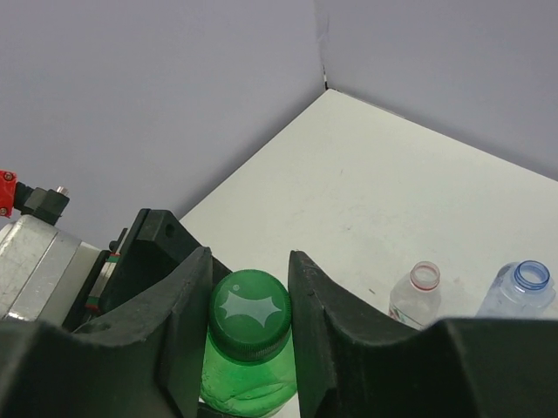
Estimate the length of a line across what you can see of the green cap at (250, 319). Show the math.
Actual span ≈ 2.9 cm
Endpoints: (250, 270), (250, 360)
Apparent span = 360 − 270 = 90 px
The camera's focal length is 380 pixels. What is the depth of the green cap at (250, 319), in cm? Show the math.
Depth = focal length × actual span ÷ apparent span = 380 × 2.9 ÷ 90 = 12.2 cm
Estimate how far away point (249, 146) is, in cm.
85.0
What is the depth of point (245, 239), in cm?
72.5
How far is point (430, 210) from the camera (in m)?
0.662
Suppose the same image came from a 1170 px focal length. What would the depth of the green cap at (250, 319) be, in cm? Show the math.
Depth = focal length × actual span ÷ apparent span = 1170 × 2.9 ÷ 90 = 37.7 cm
